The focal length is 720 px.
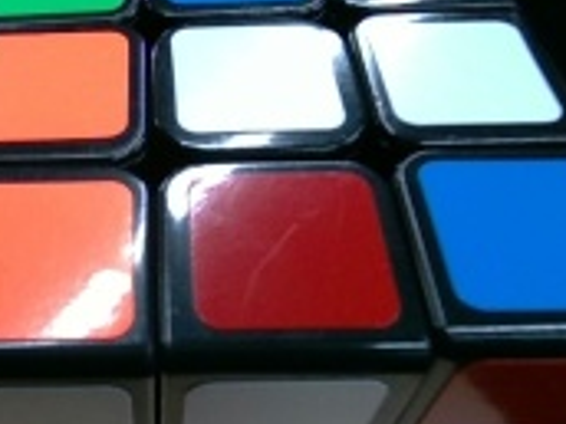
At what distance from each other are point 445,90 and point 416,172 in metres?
0.012

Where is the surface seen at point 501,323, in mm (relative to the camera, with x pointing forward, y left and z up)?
(65, -18, -10)

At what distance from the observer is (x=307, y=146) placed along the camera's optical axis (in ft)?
0.247

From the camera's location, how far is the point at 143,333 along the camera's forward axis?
6.1cm

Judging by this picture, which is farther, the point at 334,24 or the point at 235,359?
the point at 334,24

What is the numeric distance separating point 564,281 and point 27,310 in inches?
1.88

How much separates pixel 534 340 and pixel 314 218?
0.071 feet

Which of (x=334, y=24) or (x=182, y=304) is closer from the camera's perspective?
(x=182, y=304)

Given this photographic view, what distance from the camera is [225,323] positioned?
62 millimetres

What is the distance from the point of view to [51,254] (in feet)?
0.210

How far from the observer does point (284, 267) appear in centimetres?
6.6

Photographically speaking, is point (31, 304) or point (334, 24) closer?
point (31, 304)

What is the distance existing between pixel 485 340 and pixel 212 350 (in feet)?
0.076

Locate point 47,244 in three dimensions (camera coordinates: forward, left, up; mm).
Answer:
(65, 22, -3)

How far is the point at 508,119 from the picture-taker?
0.080 metres

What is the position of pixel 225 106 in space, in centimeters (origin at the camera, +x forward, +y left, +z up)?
(7.7, 0.6, 1.1)

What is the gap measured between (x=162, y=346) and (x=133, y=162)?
21 mm

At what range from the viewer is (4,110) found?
2.89 inches

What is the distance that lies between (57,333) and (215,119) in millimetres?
29

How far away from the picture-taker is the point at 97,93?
2.99 inches

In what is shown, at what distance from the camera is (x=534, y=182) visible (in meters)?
0.075
